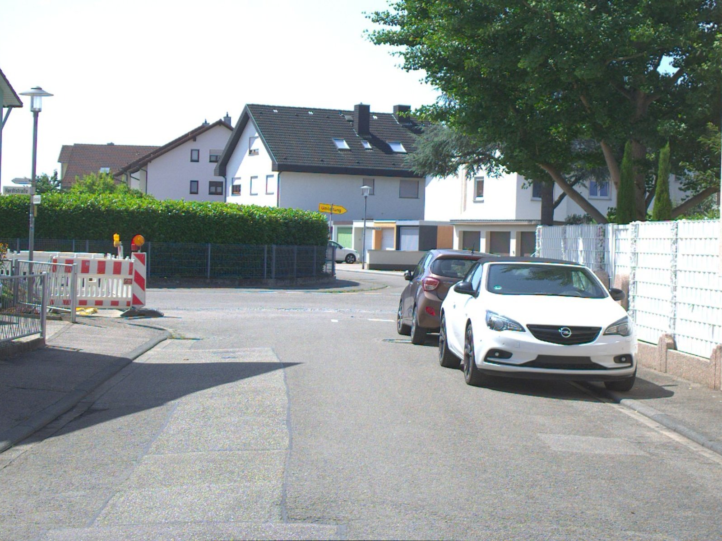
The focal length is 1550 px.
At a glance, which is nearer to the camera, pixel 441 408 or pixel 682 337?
pixel 441 408

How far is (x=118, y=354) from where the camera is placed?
19.8m

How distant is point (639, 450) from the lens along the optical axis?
1229 cm

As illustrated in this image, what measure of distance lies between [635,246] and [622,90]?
3.90 metres

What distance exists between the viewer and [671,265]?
20.7 m

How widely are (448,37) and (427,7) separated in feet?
5.93

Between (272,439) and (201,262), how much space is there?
115ft

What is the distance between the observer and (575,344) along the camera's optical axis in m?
16.5

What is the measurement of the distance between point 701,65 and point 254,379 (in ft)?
46.6

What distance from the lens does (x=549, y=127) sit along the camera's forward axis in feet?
90.9

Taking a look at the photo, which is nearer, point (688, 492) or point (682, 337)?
point (688, 492)

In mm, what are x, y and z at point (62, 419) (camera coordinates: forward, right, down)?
(13663, -2651, 1316)

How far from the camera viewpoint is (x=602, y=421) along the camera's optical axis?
46.8 ft

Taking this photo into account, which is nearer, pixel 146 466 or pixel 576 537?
pixel 576 537

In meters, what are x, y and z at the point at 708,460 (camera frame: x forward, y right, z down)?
(12.00, 2.68, 1.46)

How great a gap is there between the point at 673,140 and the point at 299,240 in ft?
82.8

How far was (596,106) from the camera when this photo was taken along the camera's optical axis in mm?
27114

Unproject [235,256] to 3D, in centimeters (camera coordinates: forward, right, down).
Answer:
(4716, -384, -43)

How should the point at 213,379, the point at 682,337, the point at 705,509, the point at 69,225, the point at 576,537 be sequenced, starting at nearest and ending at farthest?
the point at 576,537, the point at 705,509, the point at 213,379, the point at 682,337, the point at 69,225

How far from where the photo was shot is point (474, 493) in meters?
9.44

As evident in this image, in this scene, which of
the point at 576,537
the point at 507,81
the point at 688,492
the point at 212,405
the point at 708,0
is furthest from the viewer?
the point at 507,81

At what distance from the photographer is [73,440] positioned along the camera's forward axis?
1216 cm

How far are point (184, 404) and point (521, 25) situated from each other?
12.5 m
